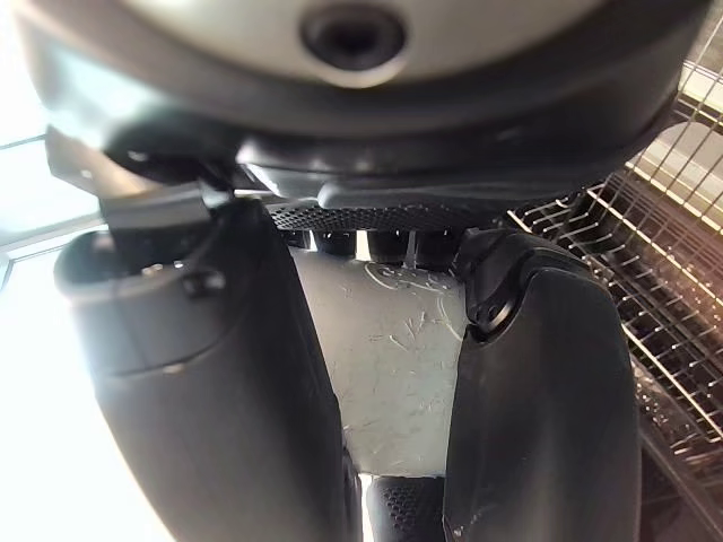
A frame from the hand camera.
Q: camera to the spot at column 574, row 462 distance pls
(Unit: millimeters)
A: That's 67 mm.
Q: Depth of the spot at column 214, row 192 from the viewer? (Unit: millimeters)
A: Approximately 53 mm.
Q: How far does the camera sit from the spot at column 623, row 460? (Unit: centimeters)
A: Its depth is about 6.8 cm.
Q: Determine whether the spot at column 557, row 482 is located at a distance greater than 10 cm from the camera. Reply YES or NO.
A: NO
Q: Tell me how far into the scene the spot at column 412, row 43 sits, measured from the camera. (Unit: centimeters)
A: Roughly 4.0 cm.
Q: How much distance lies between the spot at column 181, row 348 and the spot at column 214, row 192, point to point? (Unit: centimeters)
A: It's about 2.4 cm.
